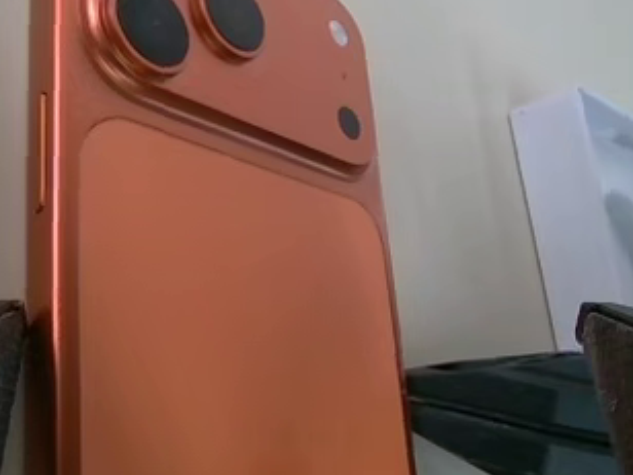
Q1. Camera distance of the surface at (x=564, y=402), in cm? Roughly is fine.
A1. Looks like 15 centimetres.

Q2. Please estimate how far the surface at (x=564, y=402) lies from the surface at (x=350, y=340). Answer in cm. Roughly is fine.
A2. They're about 4 centimetres apart.

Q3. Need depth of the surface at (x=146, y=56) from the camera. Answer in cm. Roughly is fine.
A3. The surface at (x=146, y=56) sits about 12 centimetres away.

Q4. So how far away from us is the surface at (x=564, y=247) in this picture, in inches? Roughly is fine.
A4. Somewhere near 9 inches.

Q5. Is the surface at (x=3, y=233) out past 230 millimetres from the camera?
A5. No.

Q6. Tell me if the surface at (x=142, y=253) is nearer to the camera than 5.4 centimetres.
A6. No.

